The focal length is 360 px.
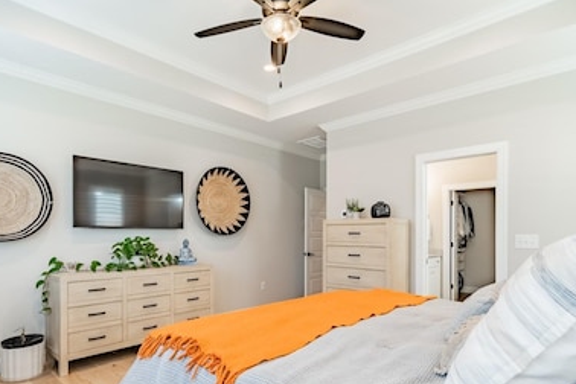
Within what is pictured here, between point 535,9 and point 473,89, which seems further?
point 473,89

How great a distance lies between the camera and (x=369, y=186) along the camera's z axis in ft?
13.8

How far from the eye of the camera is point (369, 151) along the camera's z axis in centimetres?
423

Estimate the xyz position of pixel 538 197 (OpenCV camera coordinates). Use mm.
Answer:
(2071, 75, 3145)

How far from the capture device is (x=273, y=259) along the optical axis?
519 cm

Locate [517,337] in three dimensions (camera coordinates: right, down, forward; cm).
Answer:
(50, 33, 79)

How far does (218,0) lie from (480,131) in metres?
2.50

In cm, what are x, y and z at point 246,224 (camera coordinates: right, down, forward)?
(-58, 47, 485)

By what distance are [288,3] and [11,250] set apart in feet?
9.34

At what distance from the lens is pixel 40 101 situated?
3182 millimetres

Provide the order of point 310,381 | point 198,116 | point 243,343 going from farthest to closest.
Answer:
point 198,116
point 243,343
point 310,381

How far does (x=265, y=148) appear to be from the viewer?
524 centimetres

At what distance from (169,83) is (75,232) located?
1.64 meters

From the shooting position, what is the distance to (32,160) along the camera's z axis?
10.1ft

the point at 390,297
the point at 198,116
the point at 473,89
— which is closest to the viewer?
the point at 390,297

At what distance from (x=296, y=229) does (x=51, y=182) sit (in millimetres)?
3379

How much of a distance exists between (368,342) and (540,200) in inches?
97.7

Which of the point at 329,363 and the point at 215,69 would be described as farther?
the point at 215,69

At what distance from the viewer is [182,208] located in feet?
13.4

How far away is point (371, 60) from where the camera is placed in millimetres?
3513

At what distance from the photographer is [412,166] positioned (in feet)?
12.8

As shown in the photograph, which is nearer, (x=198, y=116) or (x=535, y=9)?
(x=535, y=9)

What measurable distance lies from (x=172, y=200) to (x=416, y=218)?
8.60ft
